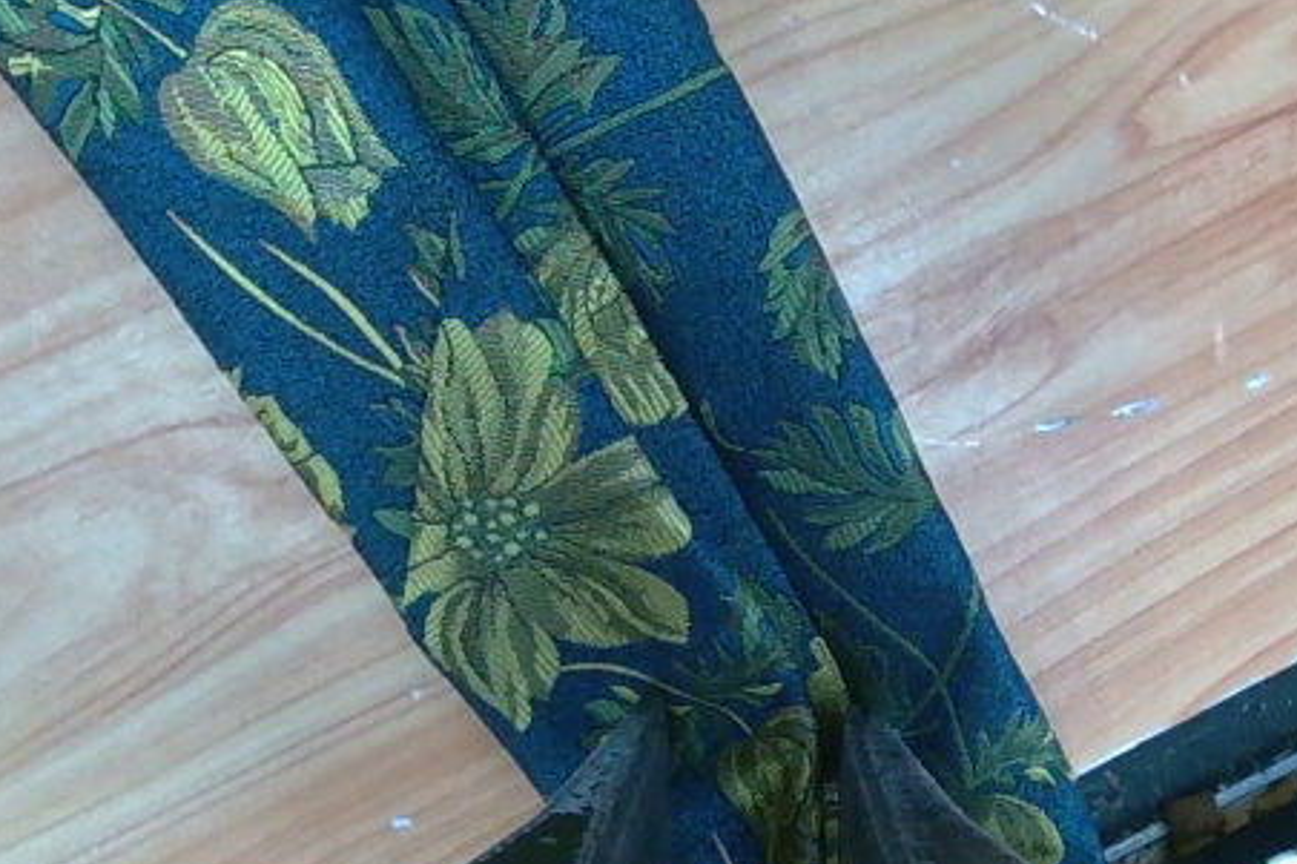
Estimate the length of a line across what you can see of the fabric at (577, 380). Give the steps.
Actual span: about 6.0 cm
Endpoints: (354, 537), (805, 221)
Apparent span = sqrt((805 - 354)^2 + (537 - 221)^2) = 551 px
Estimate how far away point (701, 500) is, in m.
0.138
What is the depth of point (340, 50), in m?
0.121
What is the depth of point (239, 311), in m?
0.127
